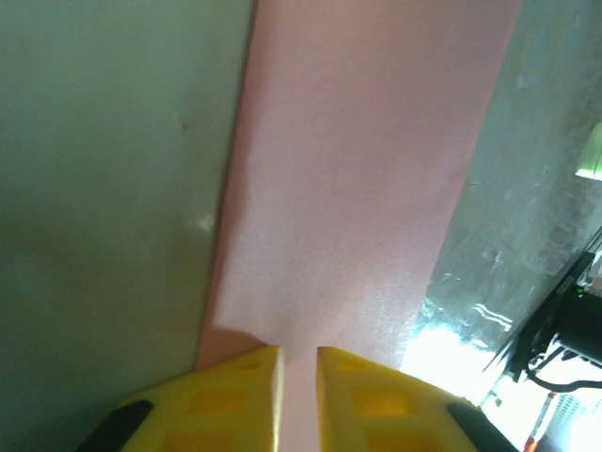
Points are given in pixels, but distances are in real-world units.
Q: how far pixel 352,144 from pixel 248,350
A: Roughly 5.4 centimetres
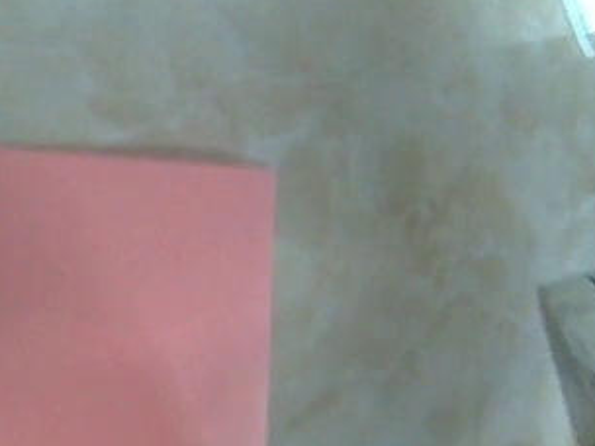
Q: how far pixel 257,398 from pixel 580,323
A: Roughly 7.4 centimetres
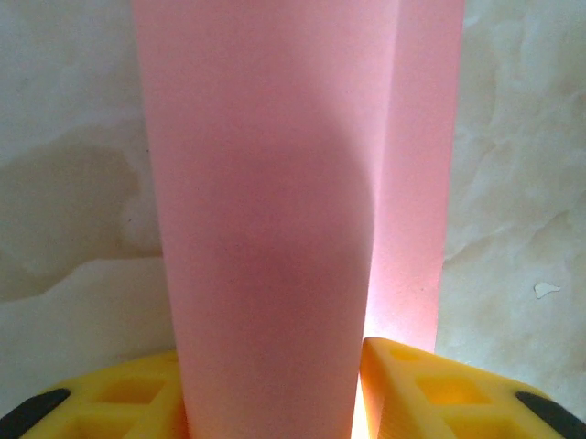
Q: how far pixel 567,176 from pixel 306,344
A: Roughly 11.7 centimetres
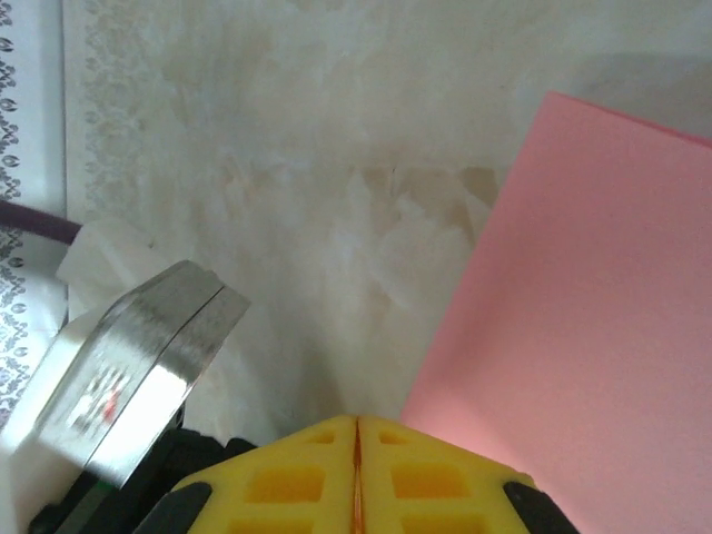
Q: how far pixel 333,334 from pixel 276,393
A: Roughly 5.0 centimetres
